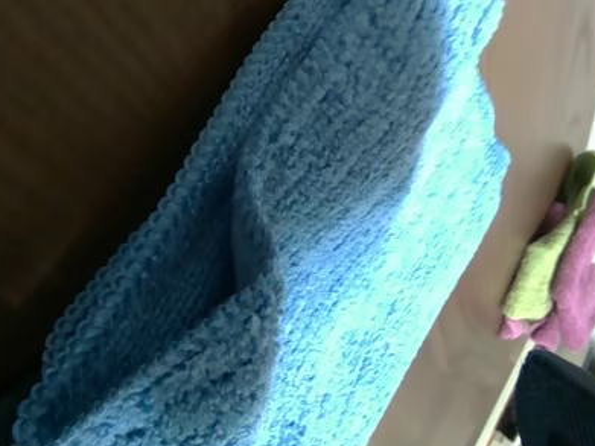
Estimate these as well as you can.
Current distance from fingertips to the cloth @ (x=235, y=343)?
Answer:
Looks like 1 cm.
